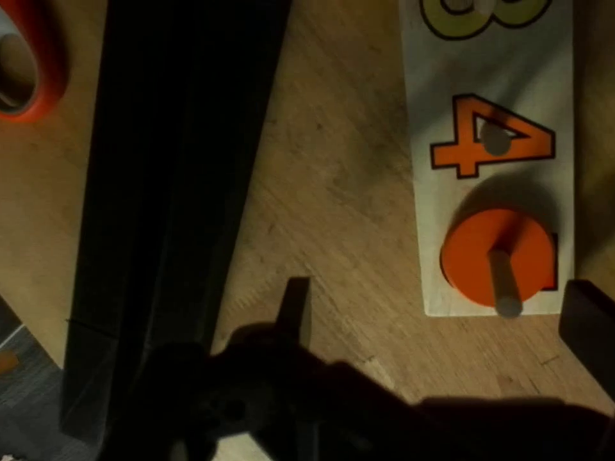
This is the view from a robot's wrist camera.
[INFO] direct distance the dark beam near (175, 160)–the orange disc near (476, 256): 12.5 cm
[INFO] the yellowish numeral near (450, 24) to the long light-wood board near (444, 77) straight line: 1.7 cm
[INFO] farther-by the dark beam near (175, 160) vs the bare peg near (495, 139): 4.0 cm
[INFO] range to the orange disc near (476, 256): 15.9 cm
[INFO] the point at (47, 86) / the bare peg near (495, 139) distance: 18.2 cm
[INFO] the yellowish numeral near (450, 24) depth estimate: 15.5 cm
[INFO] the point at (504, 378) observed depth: 18.5 cm
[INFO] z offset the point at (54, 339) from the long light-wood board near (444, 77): 9.3 cm
